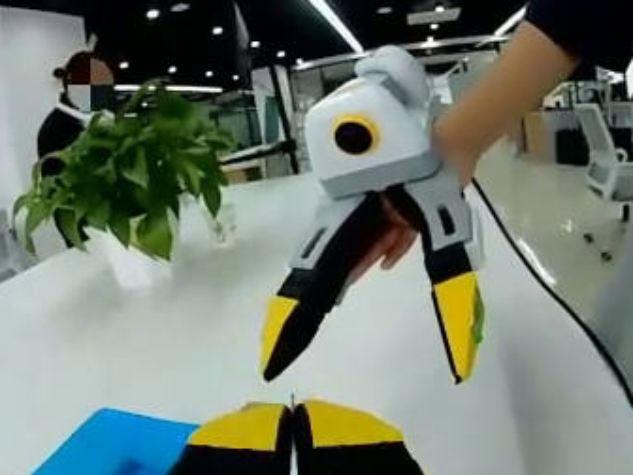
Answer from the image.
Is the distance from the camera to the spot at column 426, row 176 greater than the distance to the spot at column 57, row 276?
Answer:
Nope.
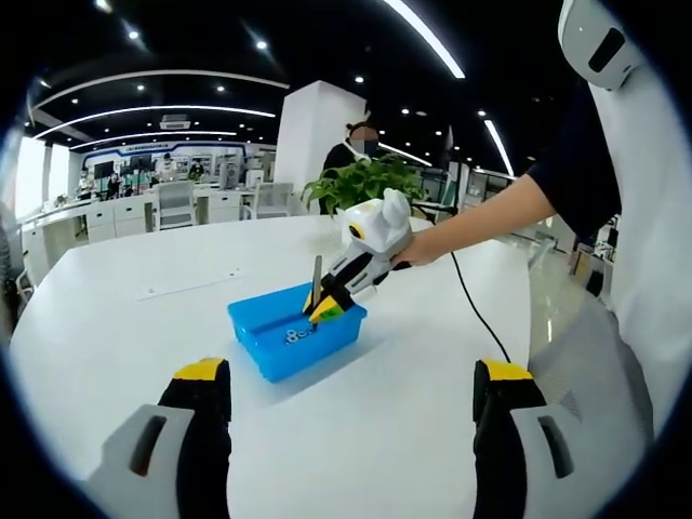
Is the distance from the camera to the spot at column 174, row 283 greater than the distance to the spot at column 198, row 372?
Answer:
Yep.
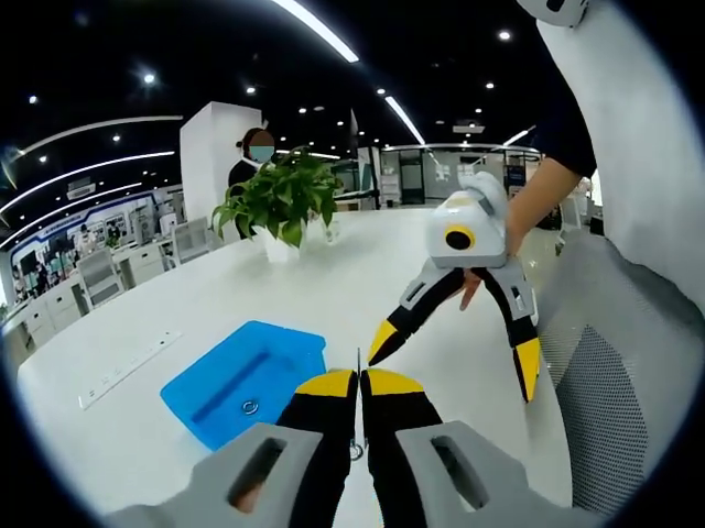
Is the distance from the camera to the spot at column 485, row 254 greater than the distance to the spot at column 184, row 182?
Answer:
Nope.
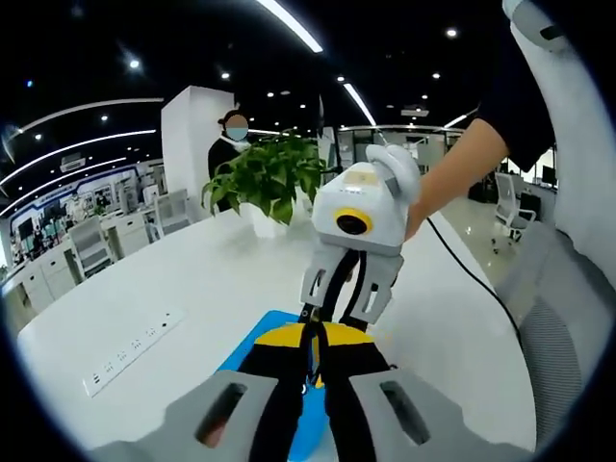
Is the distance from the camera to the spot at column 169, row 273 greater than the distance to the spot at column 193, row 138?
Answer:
Nope.
